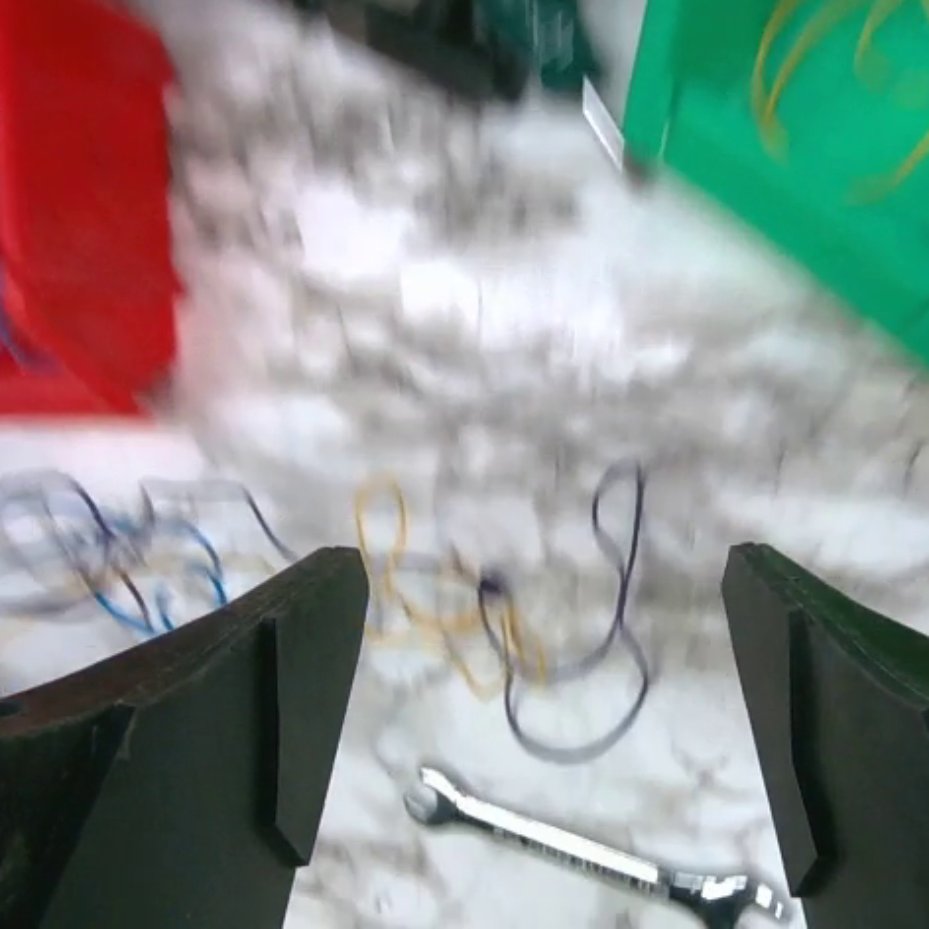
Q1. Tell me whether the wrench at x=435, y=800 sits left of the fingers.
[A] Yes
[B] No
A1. [A] Yes

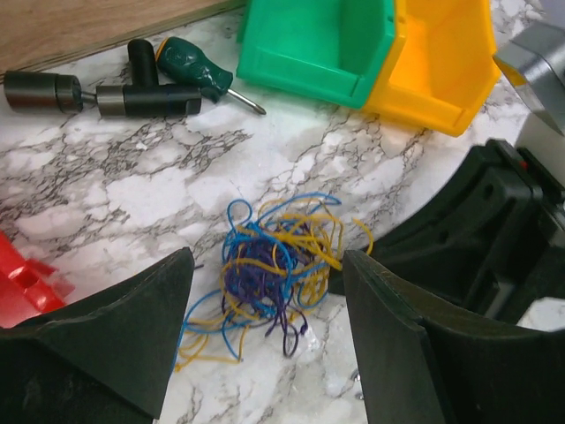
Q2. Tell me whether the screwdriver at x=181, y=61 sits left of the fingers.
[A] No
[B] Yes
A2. [B] Yes

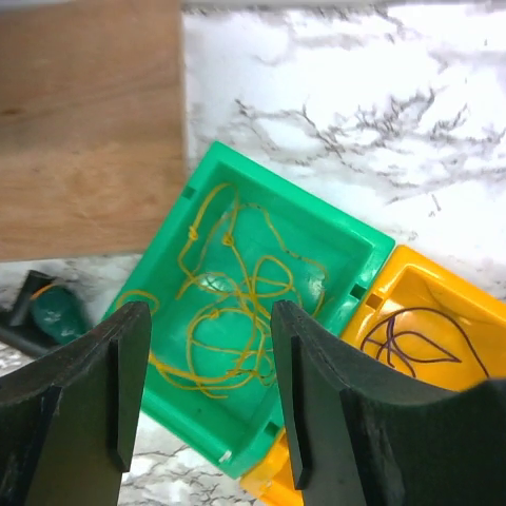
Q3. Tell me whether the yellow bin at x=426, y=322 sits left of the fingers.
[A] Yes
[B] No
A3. [B] No

